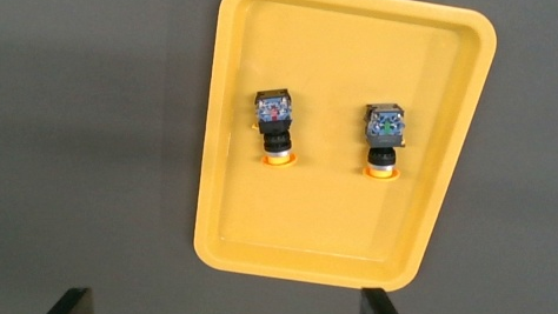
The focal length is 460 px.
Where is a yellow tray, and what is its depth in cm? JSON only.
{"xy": [317, 221], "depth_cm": 54.1}
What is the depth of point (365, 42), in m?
0.456
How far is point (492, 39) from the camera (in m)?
0.421
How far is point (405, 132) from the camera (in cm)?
49.2
